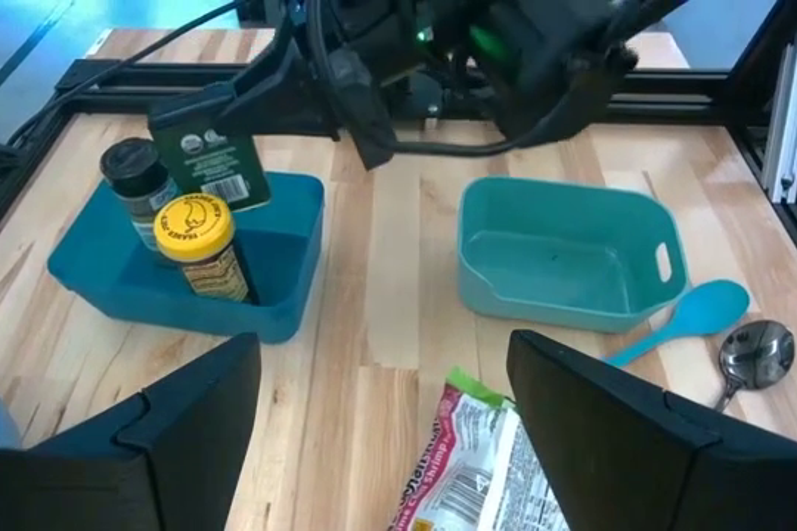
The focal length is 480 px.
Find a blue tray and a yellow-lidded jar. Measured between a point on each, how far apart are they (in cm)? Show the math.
Blue tray: pixel (101, 264), depth: about 38.9 cm
Yellow-lidded jar: pixel (192, 220), depth: about 29.9 cm
Difference in the image plane: about 10.8 cm
Depth difference = 38.9 - 29.9 = 9.0 cm
Straight-line distance = sqrt(difference in the image plane^2 + depth difference^2) = sqrt(10.8^2 + 9.0^2) = 14.1 cm
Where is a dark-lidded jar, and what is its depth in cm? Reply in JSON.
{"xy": [136, 177], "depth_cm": 33.6}
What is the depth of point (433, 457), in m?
0.30
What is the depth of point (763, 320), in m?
0.34
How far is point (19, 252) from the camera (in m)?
0.44
